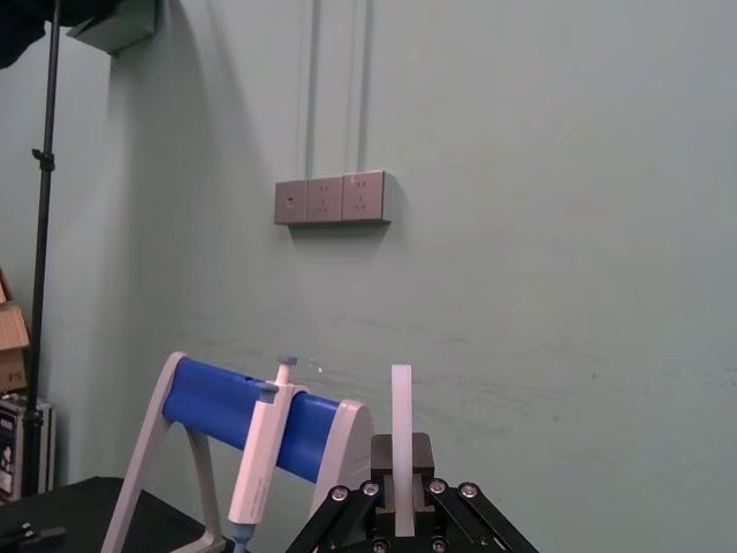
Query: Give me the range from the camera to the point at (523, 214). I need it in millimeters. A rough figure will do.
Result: 689 mm
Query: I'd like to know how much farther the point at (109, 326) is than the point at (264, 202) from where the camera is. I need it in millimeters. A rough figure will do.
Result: 350 mm
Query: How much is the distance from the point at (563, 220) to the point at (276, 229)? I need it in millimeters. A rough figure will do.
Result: 578 mm
